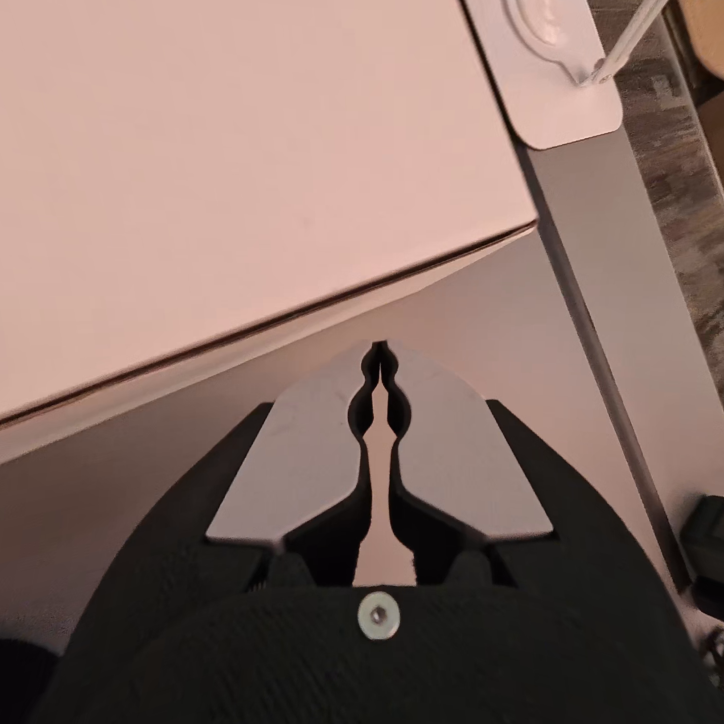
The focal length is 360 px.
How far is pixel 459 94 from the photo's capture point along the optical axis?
138 mm

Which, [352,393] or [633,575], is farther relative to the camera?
[352,393]

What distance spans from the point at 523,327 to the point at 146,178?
261 mm

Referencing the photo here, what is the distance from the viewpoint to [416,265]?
0.406 ft

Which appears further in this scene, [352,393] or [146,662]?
[352,393]

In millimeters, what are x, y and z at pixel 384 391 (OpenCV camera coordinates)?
(15, 19, 231)

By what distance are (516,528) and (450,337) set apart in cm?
20.1

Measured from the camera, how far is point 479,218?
0.446 feet

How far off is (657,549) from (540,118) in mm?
403

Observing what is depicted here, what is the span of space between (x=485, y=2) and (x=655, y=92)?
2.221 metres

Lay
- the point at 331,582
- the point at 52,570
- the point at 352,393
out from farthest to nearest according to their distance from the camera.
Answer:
the point at 331,582 → the point at 52,570 → the point at 352,393

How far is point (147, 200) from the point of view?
9.6 cm

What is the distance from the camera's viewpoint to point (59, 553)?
16.7 centimetres

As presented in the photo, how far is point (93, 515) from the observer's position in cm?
17.3

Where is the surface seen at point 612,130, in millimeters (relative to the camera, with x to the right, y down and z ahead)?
(250, -231, 343)

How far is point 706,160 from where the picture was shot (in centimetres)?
182.8

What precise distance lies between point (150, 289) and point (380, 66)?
10.7cm

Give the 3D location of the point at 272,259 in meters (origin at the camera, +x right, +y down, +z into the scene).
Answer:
(-0.025, -0.030, 0.106)

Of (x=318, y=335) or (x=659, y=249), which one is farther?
(x=659, y=249)

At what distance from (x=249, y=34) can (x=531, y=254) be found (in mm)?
253

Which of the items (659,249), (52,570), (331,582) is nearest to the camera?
(52,570)

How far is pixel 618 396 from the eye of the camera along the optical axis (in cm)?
31.5

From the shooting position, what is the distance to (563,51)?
0.319 meters
